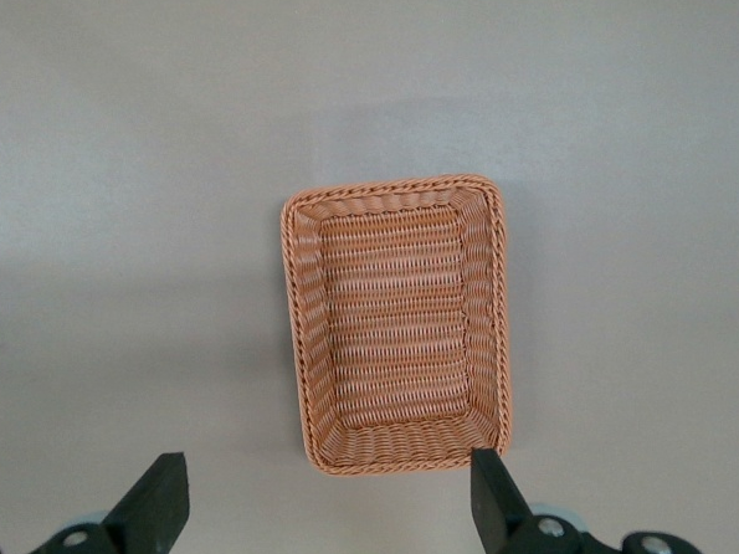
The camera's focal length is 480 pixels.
- So how far is the surface at (x=30, y=522) from the surface at (x=375, y=526)? I need it in centimeters.
- Somewhere around 48.1 cm.
- Quick sanity check: the surface at (x=686, y=199) more than 110 cm out from the camera?
- no
- Would you say the surface at (x=41, y=494) lies more than 40 cm from where the camera is?
- yes
- Let me know the depth of the surface at (x=466, y=96). I need it in centimeters.
- 56.7 cm.
- Range to the surface at (x=30, y=522)? I need it in centimeters.
- The surface at (x=30, y=522) sits about 65.1 cm away.
- What's the distance between the surface at (x=13, y=470) and the surface at (x=41, y=494)? I need it in centimeters.
- Roughly 5.1 cm.
